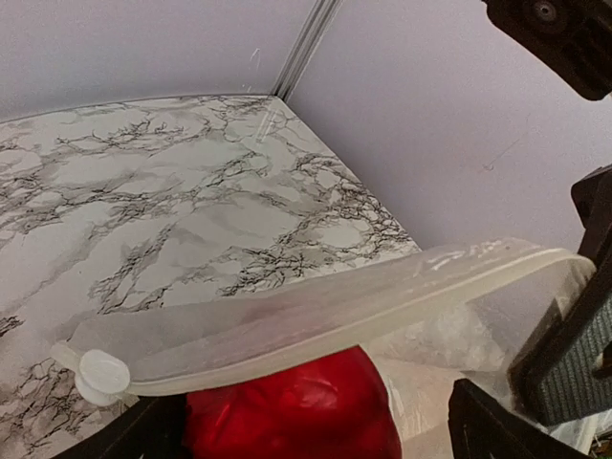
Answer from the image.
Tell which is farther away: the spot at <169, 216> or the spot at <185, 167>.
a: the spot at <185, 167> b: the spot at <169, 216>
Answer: a: the spot at <185, 167>
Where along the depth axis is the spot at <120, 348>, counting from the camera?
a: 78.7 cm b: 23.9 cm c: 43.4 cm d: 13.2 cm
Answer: b: 23.9 cm
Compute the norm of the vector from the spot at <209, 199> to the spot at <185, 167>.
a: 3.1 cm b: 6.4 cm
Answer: b: 6.4 cm
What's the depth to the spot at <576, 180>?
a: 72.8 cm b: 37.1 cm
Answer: b: 37.1 cm
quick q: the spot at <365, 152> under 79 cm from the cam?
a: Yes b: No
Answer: a: Yes
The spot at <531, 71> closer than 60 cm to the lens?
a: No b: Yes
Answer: b: Yes
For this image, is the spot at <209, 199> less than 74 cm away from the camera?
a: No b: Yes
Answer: b: Yes
